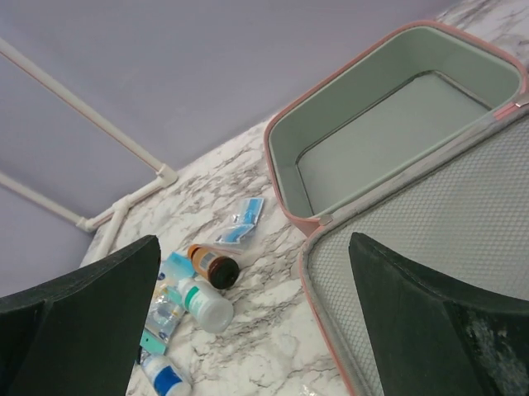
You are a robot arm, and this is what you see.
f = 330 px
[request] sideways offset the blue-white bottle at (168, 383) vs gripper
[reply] Left 0.111 m
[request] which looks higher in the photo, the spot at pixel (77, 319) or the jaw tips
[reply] The jaw tips
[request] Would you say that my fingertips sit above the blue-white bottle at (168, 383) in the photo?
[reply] Yes
